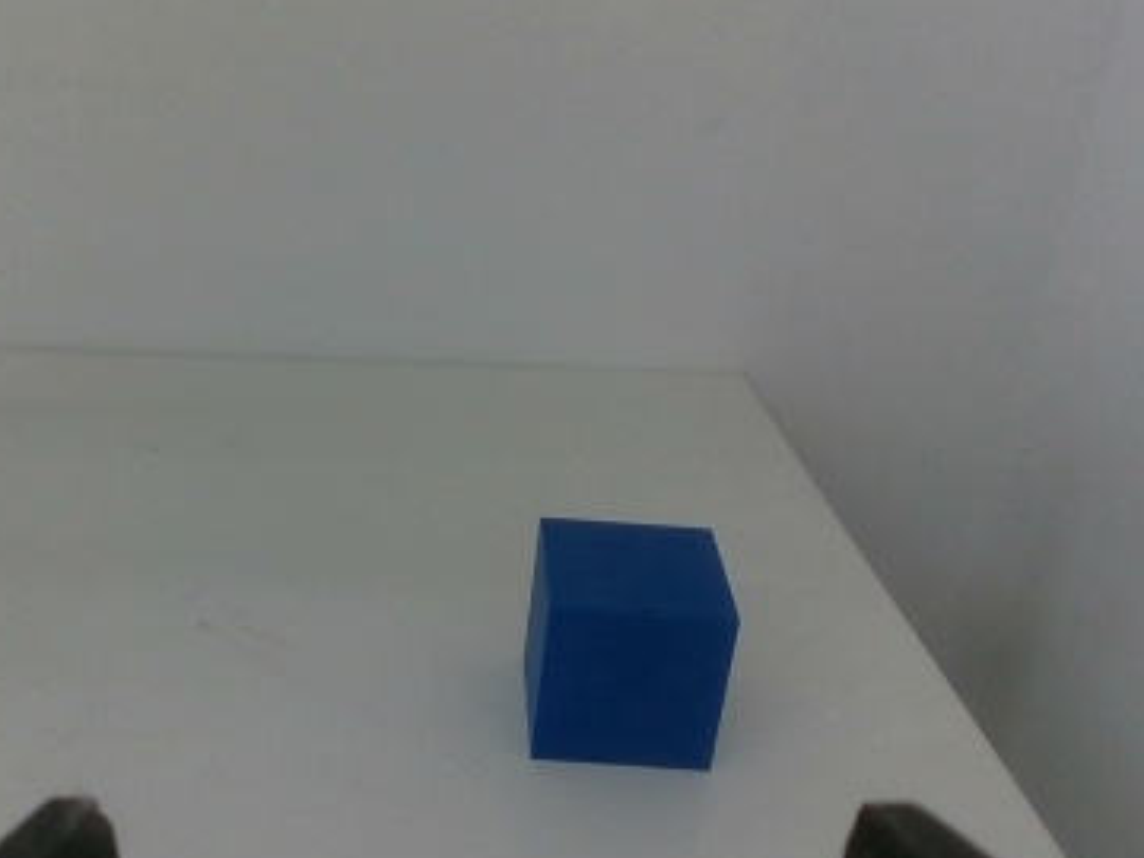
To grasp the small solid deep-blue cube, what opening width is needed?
2.1 inches.
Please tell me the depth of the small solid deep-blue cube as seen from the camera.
14.6 inches.
